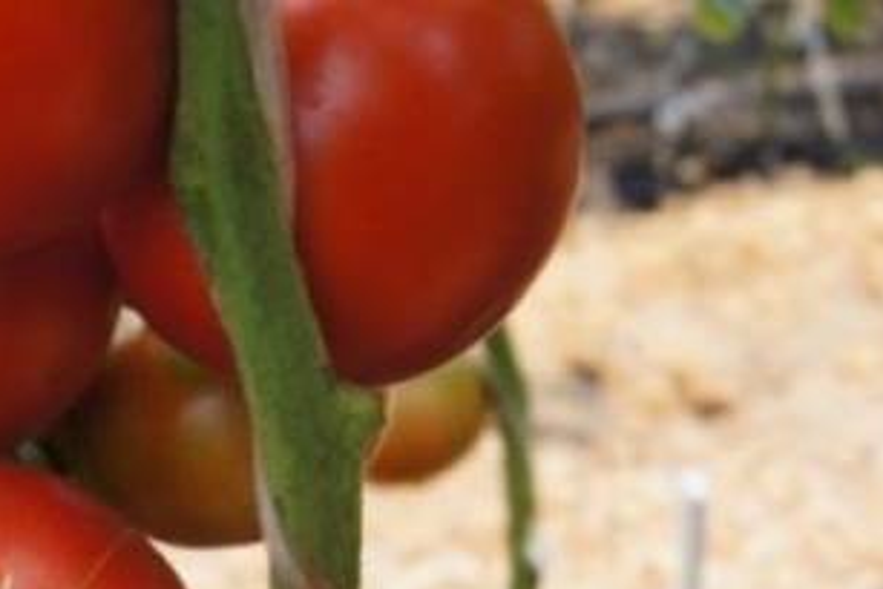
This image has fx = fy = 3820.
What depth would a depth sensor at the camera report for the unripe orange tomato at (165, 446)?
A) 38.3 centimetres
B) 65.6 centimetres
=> B
